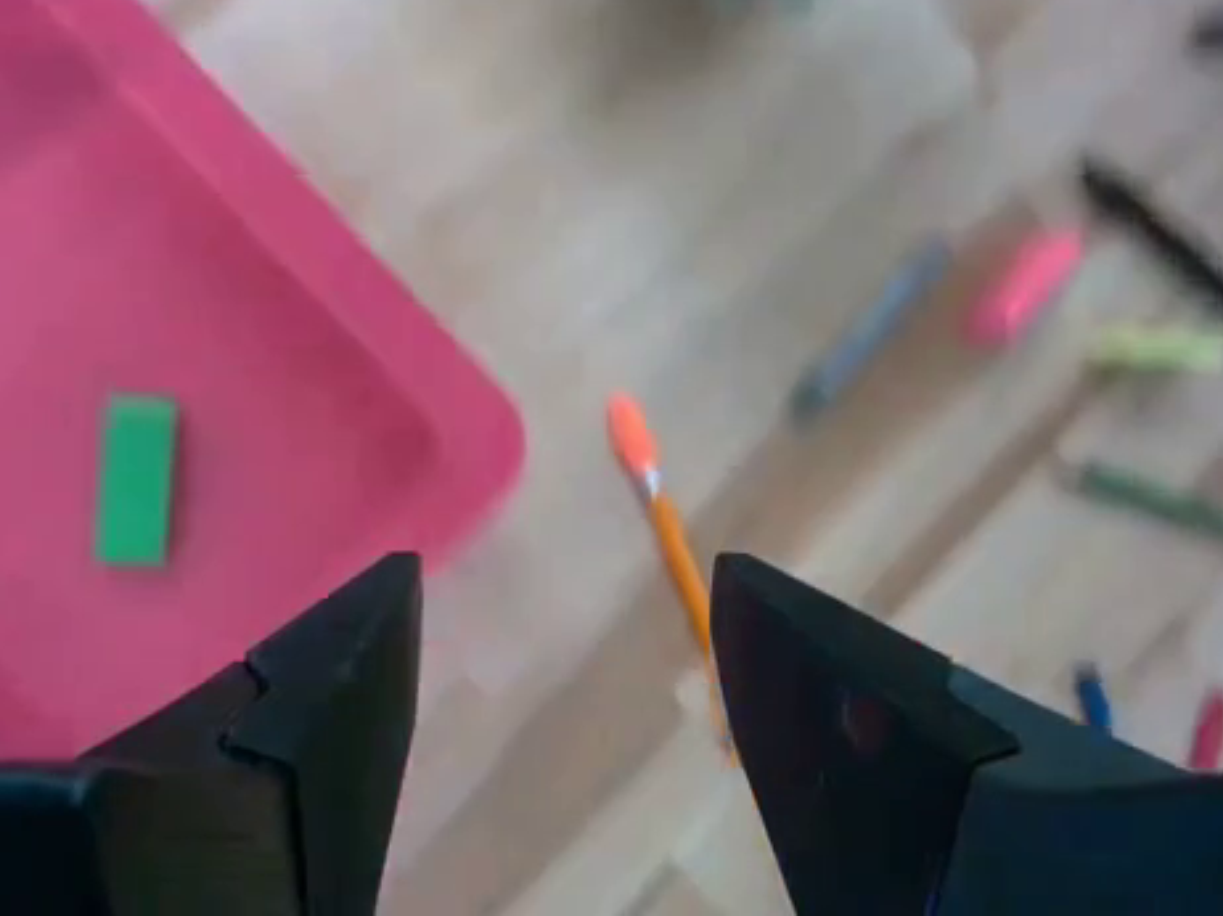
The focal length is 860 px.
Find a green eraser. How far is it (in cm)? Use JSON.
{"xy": [136, 475], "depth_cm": 25.7}
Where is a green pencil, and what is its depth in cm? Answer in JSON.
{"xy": [1107, 483], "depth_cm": 34.2}
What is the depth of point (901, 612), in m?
0.323
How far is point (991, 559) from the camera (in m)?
0.331
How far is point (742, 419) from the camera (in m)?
0.308
